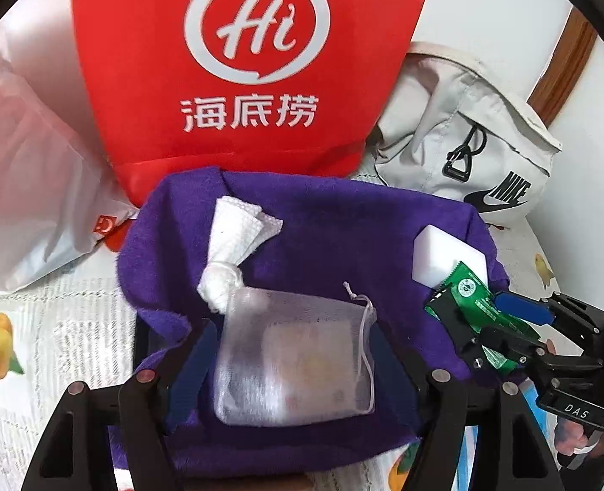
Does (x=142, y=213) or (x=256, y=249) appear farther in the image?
(x=256, y=249)

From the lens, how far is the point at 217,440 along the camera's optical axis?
117 millimetres

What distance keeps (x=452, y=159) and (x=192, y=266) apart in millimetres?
257

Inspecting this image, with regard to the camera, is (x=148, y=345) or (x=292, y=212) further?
(x=292, y=212)

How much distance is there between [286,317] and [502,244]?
0.342 meters

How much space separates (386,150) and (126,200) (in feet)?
0.894

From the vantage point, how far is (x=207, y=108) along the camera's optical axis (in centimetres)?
15.1

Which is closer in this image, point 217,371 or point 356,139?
point 217,371

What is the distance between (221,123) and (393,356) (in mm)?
174

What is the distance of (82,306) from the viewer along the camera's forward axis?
14.8 centimetres

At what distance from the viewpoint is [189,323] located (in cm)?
12.9

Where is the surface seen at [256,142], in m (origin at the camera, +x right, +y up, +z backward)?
(-0.034, 0.080, -0.189)

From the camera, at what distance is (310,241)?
220 mm

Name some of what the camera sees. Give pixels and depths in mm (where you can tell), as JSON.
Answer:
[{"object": "purple towel", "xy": [340, 224], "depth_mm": 234}, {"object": "red paper bag", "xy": [251, 67], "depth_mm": 133}, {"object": "knotted white cloth", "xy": [234, 249], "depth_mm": 168}, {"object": "white plastic bag", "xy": [21, 182]}, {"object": "grey mesh drawstring pouch", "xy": [297, 356]}]

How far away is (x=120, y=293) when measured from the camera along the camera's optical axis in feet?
0.537

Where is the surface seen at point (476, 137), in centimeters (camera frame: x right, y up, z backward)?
(17.6, 11.0, -20.3)

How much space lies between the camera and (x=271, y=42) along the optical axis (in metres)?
0.121

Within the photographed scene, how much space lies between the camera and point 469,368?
7.41 inches
